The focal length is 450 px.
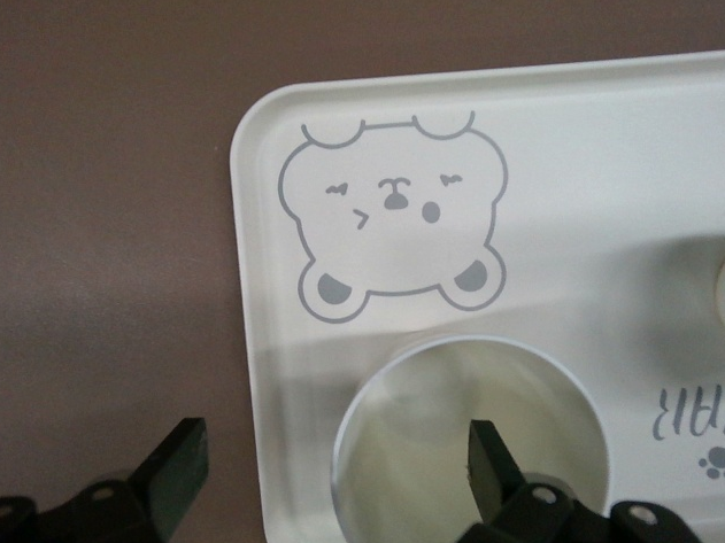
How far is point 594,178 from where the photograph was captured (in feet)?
0.67

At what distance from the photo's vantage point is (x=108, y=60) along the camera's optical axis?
0.20 metres

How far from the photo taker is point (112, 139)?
203mm

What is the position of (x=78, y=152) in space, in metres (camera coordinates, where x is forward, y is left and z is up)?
(0.202, 0.129, 0.054)

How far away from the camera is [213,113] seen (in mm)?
203

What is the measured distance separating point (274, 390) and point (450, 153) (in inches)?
5.27

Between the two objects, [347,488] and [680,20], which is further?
[680,20]

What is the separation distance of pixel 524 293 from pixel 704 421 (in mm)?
104

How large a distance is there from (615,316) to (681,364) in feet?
0.13

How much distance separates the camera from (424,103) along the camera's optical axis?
20.1 centimetres

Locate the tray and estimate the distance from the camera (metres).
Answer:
[593,168], 0.203 metres

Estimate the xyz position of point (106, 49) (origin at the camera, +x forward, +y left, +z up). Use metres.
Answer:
(0.203, 0.117, 0.101)

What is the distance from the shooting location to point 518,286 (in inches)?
7.97

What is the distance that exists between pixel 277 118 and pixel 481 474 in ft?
0.53

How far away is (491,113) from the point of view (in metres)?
0.20

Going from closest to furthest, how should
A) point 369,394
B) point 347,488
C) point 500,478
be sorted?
point 500,478
point 347,488
point 369,394

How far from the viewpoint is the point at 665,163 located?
203mm

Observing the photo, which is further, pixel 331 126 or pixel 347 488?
pixel 331 126
